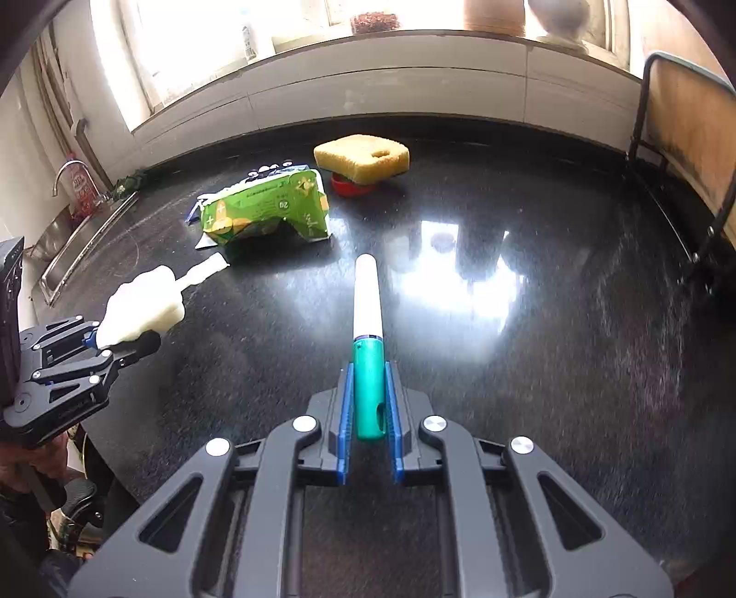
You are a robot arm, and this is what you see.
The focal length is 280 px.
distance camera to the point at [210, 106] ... 15 inches.
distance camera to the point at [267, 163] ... 15 inches.
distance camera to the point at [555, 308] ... 7 inches.
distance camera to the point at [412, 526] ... 4 inches.
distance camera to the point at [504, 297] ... 7 inches.
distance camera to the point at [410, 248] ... 9 inches.
